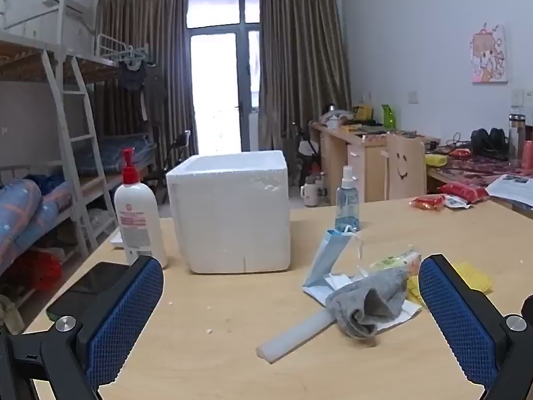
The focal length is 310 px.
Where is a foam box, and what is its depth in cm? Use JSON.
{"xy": [230, 208], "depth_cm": 41.5}
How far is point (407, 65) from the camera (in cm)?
219.5
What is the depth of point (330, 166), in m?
2.770
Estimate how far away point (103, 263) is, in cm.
42.9
